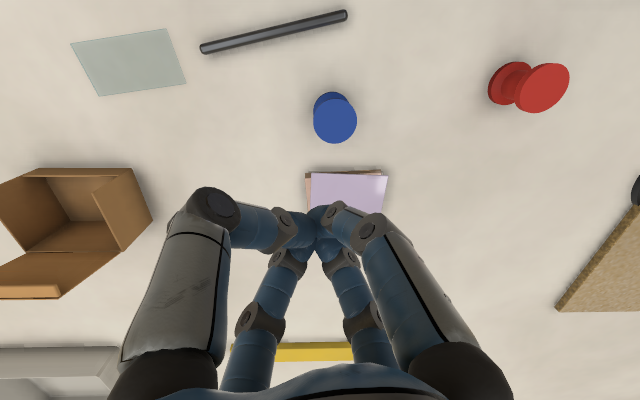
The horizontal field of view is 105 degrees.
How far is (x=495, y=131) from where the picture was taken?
1.198 feet

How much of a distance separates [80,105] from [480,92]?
54.1 centimetres

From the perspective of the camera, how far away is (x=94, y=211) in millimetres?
416

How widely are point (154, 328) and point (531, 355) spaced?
990mm

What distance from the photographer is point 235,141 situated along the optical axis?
0.364m

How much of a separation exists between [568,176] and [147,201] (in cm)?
69.6

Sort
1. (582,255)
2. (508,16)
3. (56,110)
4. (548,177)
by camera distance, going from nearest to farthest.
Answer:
(508,16) → (56,110) → (548,177) → (582,255)

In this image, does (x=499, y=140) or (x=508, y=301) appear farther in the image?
(x=508, y=301)

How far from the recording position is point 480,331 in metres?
0.628

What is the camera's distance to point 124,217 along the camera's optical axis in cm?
36.5

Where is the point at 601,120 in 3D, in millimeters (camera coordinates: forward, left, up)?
(361, -410, 116)

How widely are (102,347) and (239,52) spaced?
76.8 cm

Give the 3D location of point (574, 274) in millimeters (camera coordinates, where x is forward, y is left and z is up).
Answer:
(528, -542, -159)

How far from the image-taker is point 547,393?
2.692ft

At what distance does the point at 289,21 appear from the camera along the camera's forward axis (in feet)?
0.958

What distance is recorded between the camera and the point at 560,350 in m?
0.684

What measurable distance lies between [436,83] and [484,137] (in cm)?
11.6

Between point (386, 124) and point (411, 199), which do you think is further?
point (411, 199)

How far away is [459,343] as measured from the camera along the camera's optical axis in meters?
0.043

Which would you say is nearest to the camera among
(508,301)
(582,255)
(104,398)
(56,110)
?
(56,110)

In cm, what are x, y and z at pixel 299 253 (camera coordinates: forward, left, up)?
(11.5, 0.9, -2.5)

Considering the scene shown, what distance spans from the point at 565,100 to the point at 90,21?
24.21 inches
